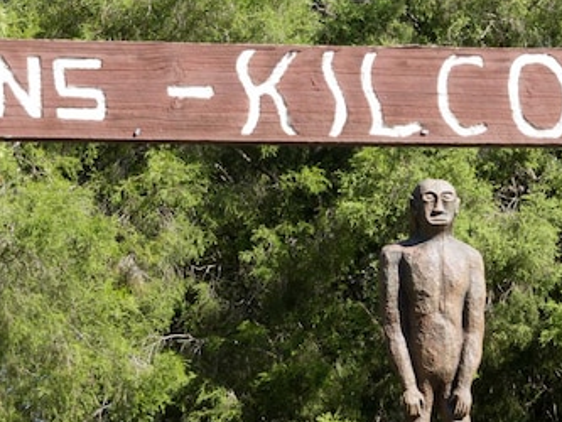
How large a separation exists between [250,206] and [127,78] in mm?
14191

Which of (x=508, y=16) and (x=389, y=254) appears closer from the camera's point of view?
(x=389, y=254)

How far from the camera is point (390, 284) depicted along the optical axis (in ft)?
26.9

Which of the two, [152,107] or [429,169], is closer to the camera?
[152,107]

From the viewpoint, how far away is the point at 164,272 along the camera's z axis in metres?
19.2

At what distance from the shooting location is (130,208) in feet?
63.3

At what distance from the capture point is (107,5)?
62.0 ft

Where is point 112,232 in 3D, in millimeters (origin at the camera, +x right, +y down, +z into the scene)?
(-1620, 202, 17813)

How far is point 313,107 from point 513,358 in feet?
41.0

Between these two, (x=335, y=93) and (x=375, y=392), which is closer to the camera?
(x=335, y=93)

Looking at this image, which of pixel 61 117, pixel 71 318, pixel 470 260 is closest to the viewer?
pixel 61 117

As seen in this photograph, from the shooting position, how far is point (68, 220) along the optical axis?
16676 millimetres

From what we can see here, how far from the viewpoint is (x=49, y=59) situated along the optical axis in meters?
5.84

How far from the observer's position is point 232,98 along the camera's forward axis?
5842 millimetres

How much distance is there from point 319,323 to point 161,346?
6.46 feet

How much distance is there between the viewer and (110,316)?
1751 cm

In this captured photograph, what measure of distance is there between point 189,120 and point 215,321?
46.6 ft

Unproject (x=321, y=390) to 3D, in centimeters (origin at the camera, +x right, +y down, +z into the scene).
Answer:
(40, 177, 1800)

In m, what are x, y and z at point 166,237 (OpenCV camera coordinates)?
(-1.17, 0.27, 18.95)

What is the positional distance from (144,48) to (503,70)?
3.81 feet

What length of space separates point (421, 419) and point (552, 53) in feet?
8.75

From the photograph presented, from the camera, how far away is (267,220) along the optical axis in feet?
65.7

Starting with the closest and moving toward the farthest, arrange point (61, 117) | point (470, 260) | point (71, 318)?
1. point (61, 117)
2. point (470, 260)
3. point (71, 318)
